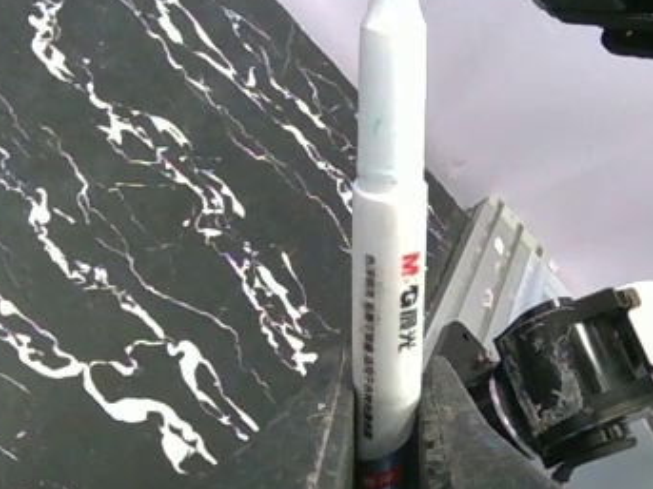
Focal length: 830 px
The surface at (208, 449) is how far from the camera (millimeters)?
397 millimeters

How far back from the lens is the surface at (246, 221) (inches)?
19.8 inches

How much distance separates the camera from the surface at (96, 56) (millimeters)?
487 millimeters

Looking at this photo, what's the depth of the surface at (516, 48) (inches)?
26.0 inches

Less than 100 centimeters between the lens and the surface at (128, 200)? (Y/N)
Y

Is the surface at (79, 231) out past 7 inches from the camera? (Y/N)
Y

